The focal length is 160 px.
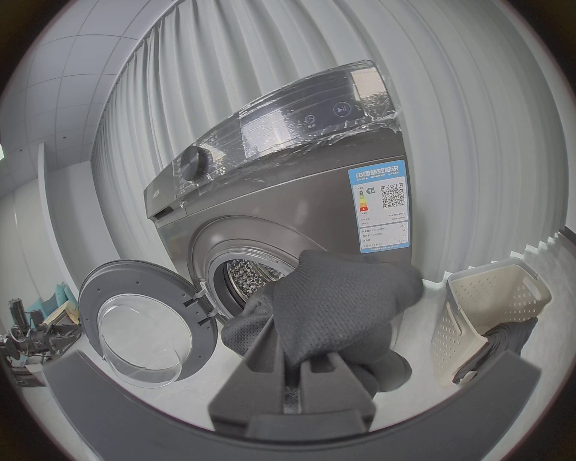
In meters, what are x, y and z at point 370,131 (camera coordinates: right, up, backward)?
(0.087, 0.106, -0.139)

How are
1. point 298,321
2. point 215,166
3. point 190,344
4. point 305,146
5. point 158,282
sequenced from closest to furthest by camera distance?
1. point 298,321
2. point 305,146
3. point 215,166
4. point 158,282
5. point 190,344

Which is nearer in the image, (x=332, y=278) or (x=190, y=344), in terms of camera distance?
(x=332, y=278)

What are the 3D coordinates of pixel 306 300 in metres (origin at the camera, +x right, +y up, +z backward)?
(0.008, -0.032, -0.068)

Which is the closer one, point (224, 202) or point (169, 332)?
point (224, 202)

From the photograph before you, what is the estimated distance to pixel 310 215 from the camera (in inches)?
8.20

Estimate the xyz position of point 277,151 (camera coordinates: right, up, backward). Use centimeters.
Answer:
(-1.5, 9.6, -18.0)

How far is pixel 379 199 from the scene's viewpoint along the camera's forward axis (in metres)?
0.17

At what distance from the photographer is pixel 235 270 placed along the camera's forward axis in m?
0.48

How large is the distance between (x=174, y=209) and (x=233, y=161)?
0.22m

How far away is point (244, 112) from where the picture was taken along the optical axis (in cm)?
18.5

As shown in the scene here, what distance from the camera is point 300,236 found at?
0.23m

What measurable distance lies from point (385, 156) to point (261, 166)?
0.15m

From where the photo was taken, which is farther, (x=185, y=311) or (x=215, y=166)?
(x=185, y=311)

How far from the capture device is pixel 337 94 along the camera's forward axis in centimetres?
13.7

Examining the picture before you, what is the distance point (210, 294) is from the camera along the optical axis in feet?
1.35

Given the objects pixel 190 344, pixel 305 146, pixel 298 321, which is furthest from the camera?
pixel 190 344

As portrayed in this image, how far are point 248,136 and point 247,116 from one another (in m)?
0.03

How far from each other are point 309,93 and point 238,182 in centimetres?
15.3

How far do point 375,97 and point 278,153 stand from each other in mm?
130

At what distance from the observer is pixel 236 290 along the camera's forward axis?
47.7 cm

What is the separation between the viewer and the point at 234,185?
0.745ft

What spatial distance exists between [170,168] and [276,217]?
269 mm
